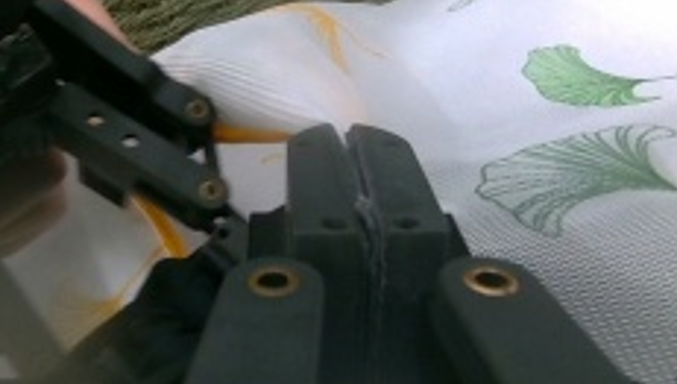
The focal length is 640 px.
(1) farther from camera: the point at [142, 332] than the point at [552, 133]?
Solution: No
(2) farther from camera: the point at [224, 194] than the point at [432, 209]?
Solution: Yes
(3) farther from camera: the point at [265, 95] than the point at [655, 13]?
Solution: No
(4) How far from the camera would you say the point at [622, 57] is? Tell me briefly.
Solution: 25.7 cm.
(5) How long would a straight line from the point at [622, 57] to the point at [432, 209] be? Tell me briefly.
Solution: That's roughly 20.5 cm.
